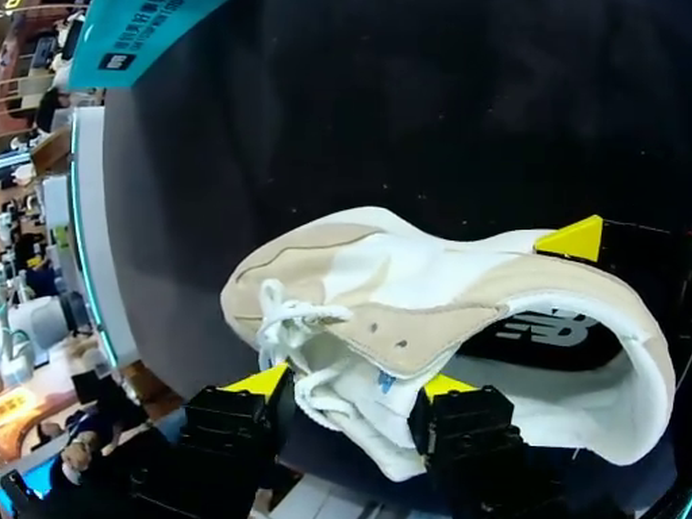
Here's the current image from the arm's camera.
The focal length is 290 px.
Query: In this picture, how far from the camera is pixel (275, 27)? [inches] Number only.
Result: 7.6
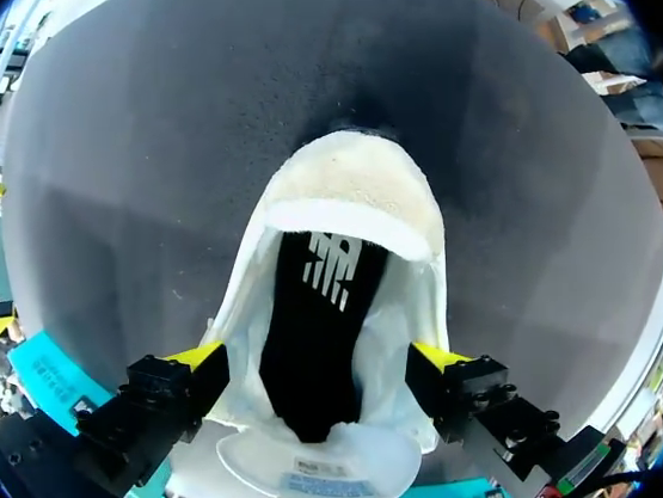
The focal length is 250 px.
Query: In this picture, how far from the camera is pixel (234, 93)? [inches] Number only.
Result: 6.1
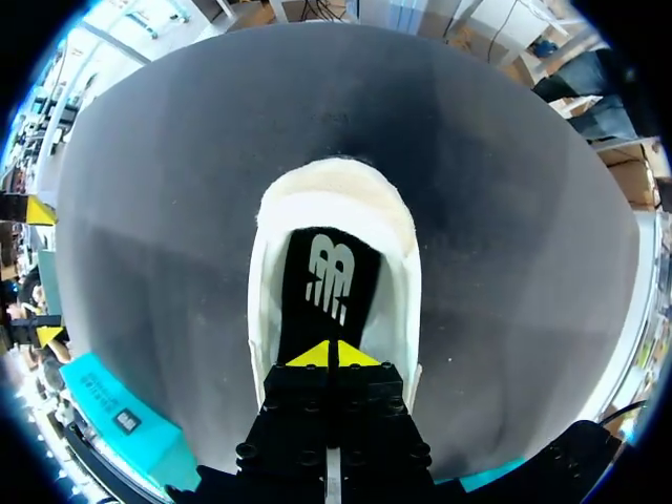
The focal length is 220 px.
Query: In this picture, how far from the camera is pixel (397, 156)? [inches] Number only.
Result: 6.5
